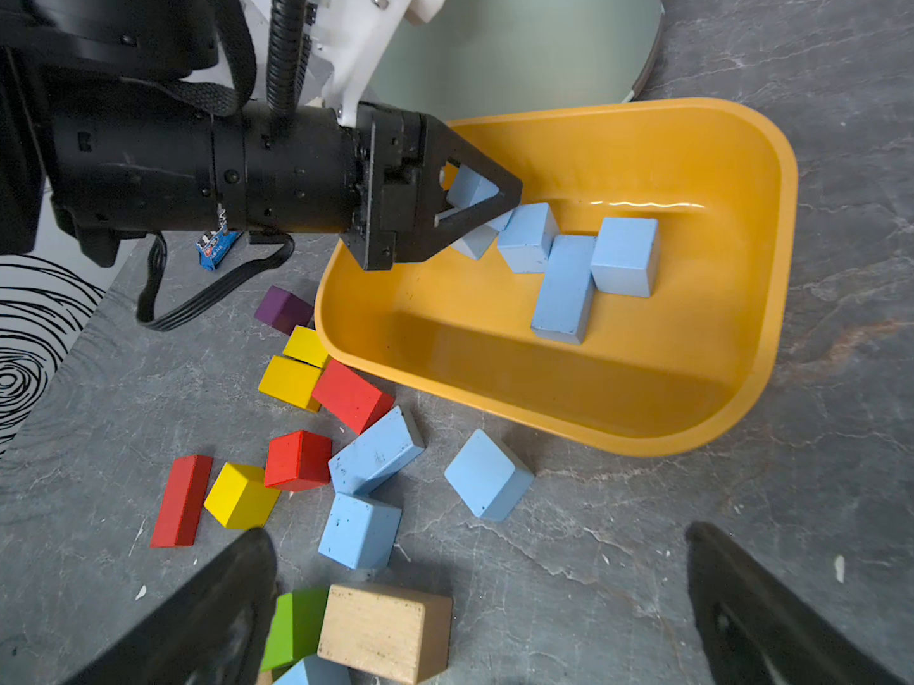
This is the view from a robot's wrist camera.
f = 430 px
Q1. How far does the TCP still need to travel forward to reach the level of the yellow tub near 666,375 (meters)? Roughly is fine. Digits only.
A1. 0.12

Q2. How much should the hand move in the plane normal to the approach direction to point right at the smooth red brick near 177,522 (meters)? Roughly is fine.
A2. 0.22 to the left and 0.19 down

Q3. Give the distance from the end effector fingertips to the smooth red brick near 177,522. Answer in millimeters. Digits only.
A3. 327

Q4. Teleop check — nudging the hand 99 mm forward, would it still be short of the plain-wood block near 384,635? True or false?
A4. false

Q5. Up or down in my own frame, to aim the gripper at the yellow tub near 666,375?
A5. down

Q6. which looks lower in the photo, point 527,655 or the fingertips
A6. point 527,655

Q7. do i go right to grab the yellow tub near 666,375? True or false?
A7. true

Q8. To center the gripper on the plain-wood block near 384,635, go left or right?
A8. left

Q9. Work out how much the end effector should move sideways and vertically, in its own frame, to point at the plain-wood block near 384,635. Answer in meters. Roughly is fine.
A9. 0.05 to the left and 0.14 down

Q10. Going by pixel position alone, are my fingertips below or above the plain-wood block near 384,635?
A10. above

